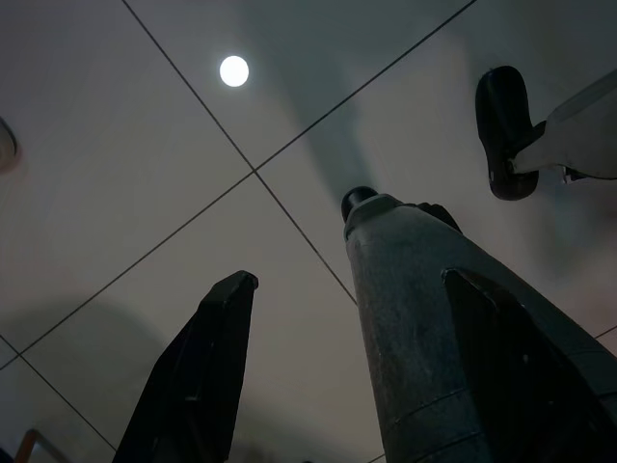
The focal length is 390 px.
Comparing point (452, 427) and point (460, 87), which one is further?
point (460, 87)

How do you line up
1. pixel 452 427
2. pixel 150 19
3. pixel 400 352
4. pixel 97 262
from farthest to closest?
pixel 97 262
pixel 150 19
pixel 400 352
pixel 452 427

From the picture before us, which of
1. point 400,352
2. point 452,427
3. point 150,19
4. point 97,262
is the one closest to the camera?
point 452,427

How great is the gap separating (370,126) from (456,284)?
50.8 centimetres

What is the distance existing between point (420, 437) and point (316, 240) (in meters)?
0.533

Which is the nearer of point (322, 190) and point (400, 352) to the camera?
point (400, 352)

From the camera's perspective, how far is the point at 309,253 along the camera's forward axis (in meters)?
0.638

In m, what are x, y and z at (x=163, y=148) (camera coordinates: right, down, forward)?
(-0.226, -0.124, 0.593)

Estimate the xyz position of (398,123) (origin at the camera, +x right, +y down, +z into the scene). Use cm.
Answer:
(12.6, -15.7, 58.1)

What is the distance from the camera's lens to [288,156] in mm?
596

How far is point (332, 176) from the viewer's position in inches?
23.76

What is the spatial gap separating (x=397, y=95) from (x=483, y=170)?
17.4cm

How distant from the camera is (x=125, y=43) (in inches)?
21.75

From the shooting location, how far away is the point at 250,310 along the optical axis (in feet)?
0.355

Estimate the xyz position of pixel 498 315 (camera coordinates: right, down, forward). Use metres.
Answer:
(0.040, 0.018, 0.084)

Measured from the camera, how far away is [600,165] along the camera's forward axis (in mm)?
335

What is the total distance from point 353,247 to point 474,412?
16.2cm

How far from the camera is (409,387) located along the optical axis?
116 millimetres

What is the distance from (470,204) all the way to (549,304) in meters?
0.518

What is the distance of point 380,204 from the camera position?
296 millimetres

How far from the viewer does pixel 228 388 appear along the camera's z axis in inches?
3.35

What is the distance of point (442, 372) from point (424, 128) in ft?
1.718
